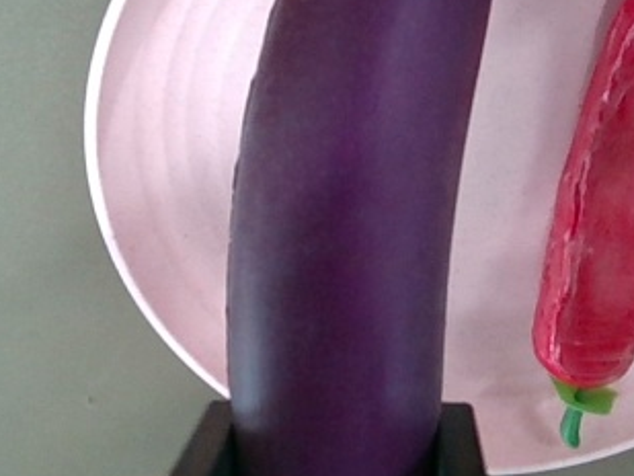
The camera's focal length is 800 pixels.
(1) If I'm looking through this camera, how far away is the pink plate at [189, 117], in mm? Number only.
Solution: 211
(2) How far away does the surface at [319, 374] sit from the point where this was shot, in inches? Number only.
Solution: 5.2
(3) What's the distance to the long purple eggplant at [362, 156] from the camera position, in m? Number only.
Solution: 0.123
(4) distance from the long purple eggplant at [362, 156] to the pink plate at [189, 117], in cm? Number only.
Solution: 9.9
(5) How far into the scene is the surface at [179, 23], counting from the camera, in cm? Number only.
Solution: 19.4
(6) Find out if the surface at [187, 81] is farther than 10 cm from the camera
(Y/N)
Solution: Y
